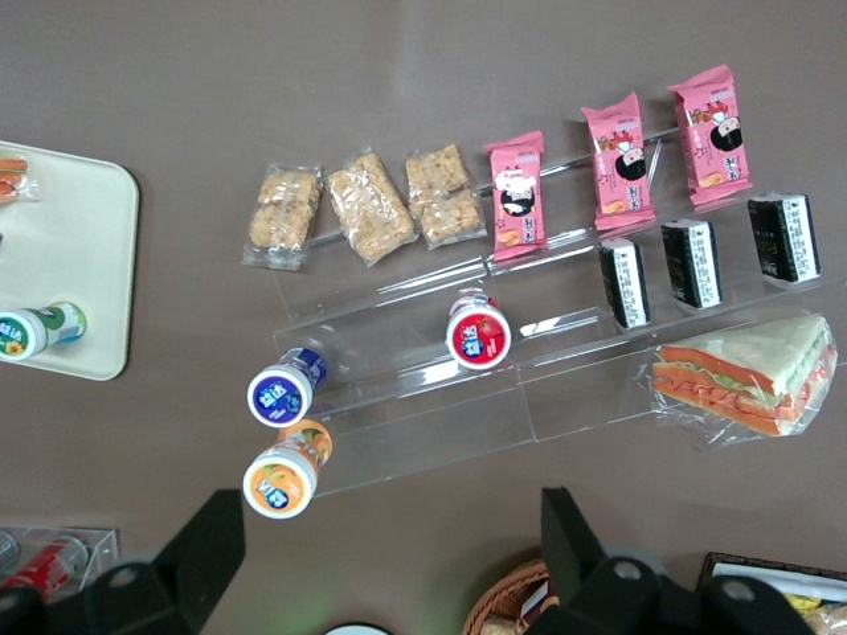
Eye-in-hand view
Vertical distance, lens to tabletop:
59 centimeters
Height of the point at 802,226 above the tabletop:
14 centimeters
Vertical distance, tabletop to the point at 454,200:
4 centimeters
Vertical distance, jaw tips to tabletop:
45 centimeters
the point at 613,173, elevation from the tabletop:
6 centimeters
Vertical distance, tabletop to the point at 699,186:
6 centimeters
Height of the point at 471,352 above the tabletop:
17 centimeters
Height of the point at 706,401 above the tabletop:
20 centimeters
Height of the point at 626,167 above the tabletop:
7 centimeters
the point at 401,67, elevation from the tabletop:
0 centimeters
